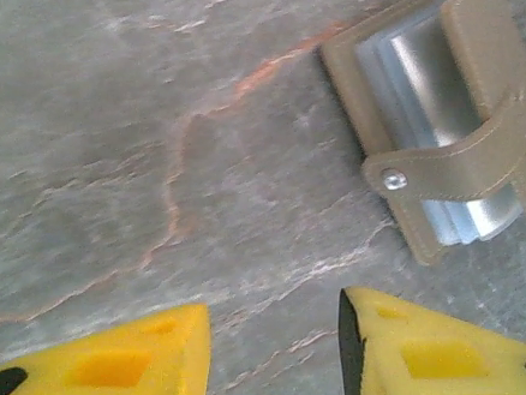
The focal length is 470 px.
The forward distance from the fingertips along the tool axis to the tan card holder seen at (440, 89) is 104 mm.
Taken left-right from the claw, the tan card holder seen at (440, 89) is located 64 mm to the right.
